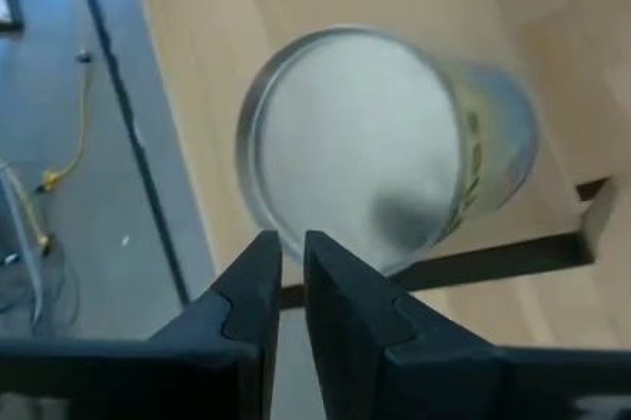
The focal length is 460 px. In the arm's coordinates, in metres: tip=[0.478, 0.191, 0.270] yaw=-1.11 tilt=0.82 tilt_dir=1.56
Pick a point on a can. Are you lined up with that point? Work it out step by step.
Can: at (358, 139)
Spot straight below the gripper: (543, 195)
Offset right in the image ≈ 0.006 m (measured in the arm's xy plane; from this camera angle, the point appears left of the landing spot)
Offset up in the image ≈ 0.027 m
Image right, in the arm's axes = (cos(yaw), sin(yaw)) = (cos(-1.11), sin(-1.11)) = (0.445, -0.896)
Image up, in the arm's axes = (-sin(yaw), cos(yaw)) = (0.896, 0.445)
Move = offset right · image right + offset up · image up = 0.006 · (0.445, -0.896) + 0.027 · (0.896, 0.445) = (0.027, 0.007) m
Target = tip + move = (0.478, 0.191) + (0.027, 0.007) = (0.505, 0.198) m
Length of the move = √(0.027² + 0.007²) = 0.028 m
Lined up (within 0.02 m)? 0.028 ≥ 0.02, so no
